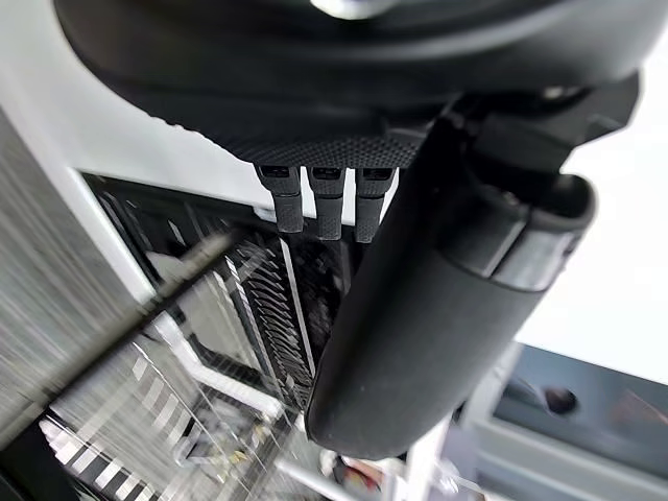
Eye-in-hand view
Input: Looking at this photo, is the point at (30, 229) farther from the camera than the point at (227, 243)? (yes/no)
Output: Yes.
Input: From this vantage point, how far off is the point at (412, 212)? Tell me briefly.
Output: I'd estimate 1.7 inches.
Input: Is the point at (652, 218) more remote from the camera than the point at (347, 158)? (yes/no)
Output: Yes.
Input: Along the viewing direction, how far away is the point at (335, 445)? Tell me briefly.
Output: I'd say 2.6 inches.
Input: Give an estimate of the distance between the point at (412, 212) and the point at (335, 445). Tell me briefly.
Output: Roughly 2.1 inches in a straight line.
Input: does the point at (25, 268) sit further than 50 inches away from the lens
(yes/no)
Output: No.
